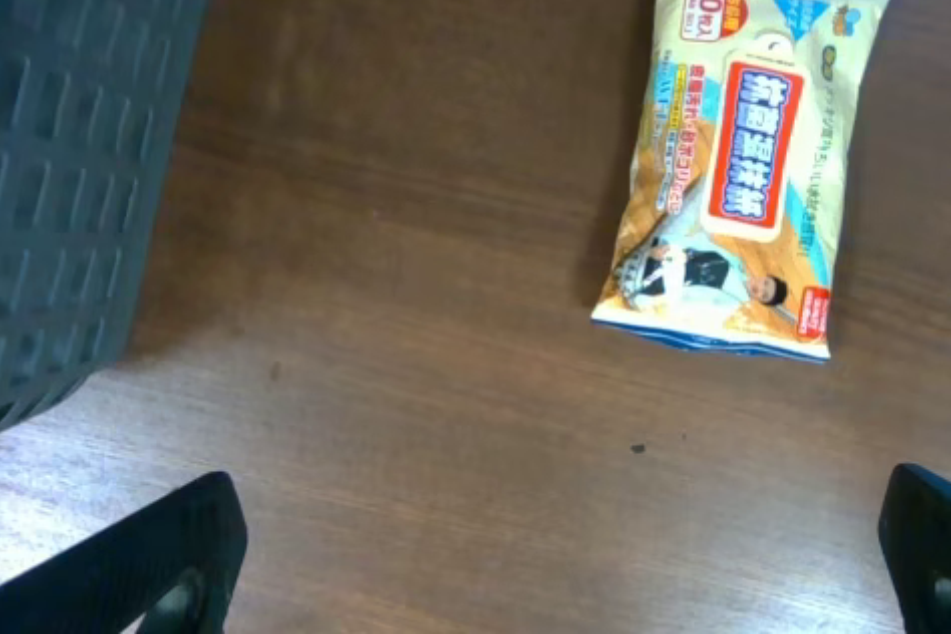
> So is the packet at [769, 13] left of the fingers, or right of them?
Right.
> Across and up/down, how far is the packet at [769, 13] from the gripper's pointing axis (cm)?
11.0 centimeters to the right, then 4.5 centimeters up.
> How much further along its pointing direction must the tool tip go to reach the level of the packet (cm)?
30.8 centimeters.
